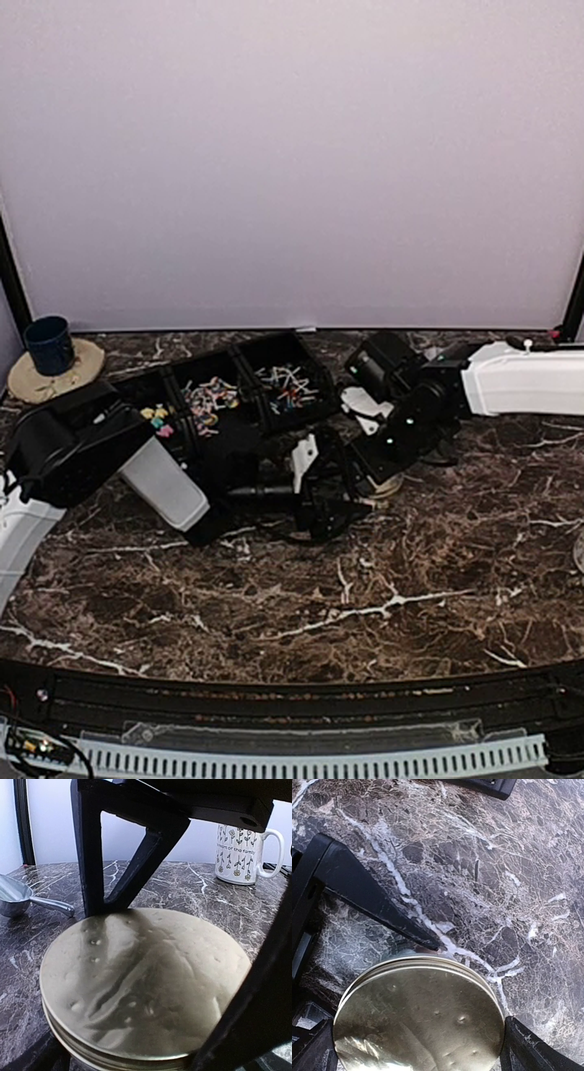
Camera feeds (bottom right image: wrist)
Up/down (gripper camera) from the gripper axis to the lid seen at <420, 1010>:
Up.
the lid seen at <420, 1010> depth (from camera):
8.2 cm.
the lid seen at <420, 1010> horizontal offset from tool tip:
Right: 0.1 cm.
